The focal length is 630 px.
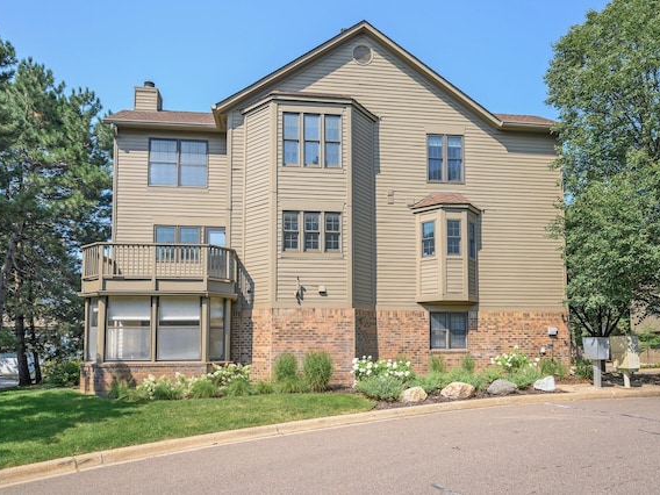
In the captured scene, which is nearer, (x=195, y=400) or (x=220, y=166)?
(x=195, y=400)

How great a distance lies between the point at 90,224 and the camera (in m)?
28.6

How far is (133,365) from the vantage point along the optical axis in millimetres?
16870

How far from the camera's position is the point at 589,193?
1807cm

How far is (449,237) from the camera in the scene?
19333mm

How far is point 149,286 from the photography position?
17052mm

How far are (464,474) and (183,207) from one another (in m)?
14.2

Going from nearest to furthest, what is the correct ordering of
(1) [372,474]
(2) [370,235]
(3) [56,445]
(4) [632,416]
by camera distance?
(1) [372,474] → (3) [56,445] → (4) [632,416] → (2) [370,235]

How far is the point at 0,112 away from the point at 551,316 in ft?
59.5

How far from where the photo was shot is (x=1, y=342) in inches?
766

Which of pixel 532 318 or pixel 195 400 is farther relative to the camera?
pixel 532 318

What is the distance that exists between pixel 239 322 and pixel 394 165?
688 cm

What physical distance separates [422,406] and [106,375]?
28.3ft

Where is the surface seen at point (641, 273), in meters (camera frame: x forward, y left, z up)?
(16.55, -8.23, -0.69)

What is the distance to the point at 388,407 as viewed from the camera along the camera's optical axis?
43.7ft

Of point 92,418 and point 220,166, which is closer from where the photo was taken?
point 92,418

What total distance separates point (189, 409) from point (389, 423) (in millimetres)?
4185

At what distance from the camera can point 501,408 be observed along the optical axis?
13.5m

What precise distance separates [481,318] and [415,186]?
4.68m

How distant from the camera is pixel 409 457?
860cm

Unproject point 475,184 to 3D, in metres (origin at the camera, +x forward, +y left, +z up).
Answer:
(20.56, -4.76, 2.07)

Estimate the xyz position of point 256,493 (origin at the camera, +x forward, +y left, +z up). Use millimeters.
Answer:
(7038, 819, -2729)

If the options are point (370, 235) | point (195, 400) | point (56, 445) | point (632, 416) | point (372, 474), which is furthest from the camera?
point (370, 235)
